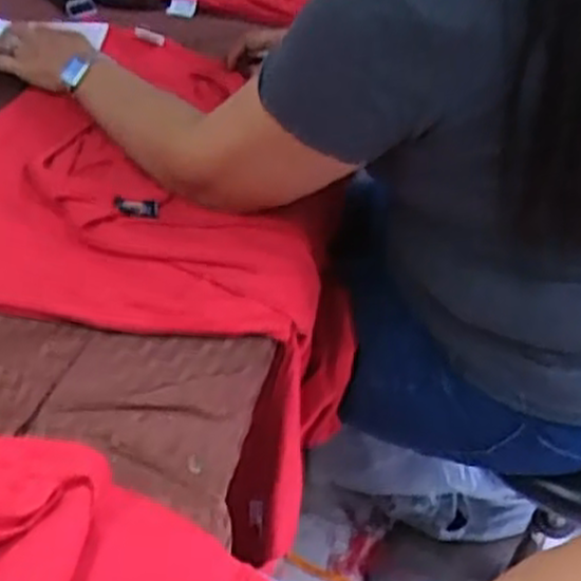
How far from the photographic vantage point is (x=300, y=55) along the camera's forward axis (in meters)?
0.598

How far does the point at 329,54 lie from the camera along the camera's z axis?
58.9 cm

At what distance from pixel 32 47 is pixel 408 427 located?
556mm

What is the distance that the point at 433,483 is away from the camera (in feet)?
3.716

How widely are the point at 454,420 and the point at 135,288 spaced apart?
0.325 metres

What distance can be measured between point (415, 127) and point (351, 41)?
0.074 metres

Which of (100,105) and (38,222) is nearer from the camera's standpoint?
(38,222)

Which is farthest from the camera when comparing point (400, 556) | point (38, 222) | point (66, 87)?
point (400, 556)

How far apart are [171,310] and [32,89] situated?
38.0 cm

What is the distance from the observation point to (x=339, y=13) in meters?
0.578

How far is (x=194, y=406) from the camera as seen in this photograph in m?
0.590

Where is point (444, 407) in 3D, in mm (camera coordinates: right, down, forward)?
(140, 107, 794)

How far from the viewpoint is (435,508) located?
1182mm

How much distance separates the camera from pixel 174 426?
574 mm

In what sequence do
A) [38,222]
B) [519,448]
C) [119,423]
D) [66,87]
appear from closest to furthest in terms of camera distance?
1. [119,423]
2. [38,222]
3. [519,448]
4. [66,87]

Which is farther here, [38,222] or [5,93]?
[5,93]

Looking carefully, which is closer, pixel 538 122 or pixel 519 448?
pixel 538 122

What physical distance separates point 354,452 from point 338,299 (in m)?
0.365

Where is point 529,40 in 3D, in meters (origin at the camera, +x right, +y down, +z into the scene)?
(0.152, -0.161, 0.565)

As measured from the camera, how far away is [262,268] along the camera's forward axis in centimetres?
69.4

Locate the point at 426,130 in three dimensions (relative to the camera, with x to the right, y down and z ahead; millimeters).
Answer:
(93, -112, 604)

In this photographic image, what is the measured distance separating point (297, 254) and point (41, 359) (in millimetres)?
239

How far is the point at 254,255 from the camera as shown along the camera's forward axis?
705 millimetres
